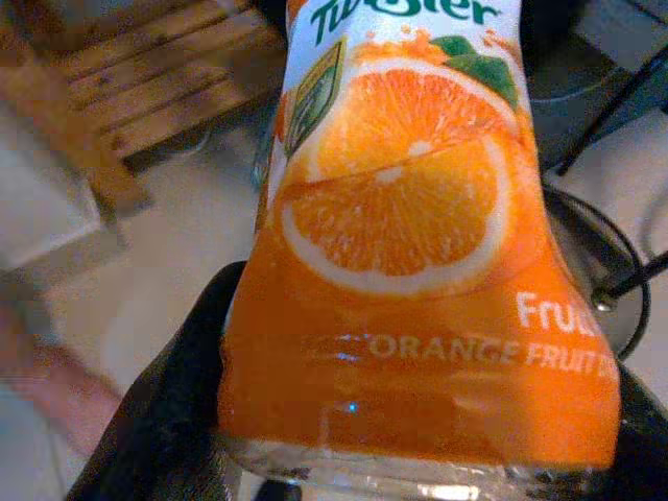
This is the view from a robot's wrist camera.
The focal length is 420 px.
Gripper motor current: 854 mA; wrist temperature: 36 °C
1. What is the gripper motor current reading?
The gripper motor current is 854 mA.
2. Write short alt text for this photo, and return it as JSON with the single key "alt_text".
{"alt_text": "An orange fruit drink bottle with orange slices on the label, seen up close in a dark gripper"}
3. Estimate the real-world distance between the point at (543, 262) and the point at (125, 158). Measure in inches.
roughly 33.1 in
4. Quick one: depth of the orange juice bottle at (402, 261)? Measure in inches.
roughly 2.3 in
5. Does the camera see the point at (139, 214) from a shorter distance than the point at (543, 262)? Answer yes or no.
no
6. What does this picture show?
It shows a close-up of a bottle of orange fruit drink, with sliced oranges on its label, held between black gripper fingers.
7. Could you estimate how far the point at (570, 390) is from the camera? Measure in inches.
roughly 2.2 in
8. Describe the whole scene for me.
A bottle with an orange and white label fills the middle of the view, with dark gripper parts on either side of its base. Behind it is a blurry pale floor, with slatted wooden furniture at the upper left. Some dark, thin, curved and straight pieces can be seen on the right.
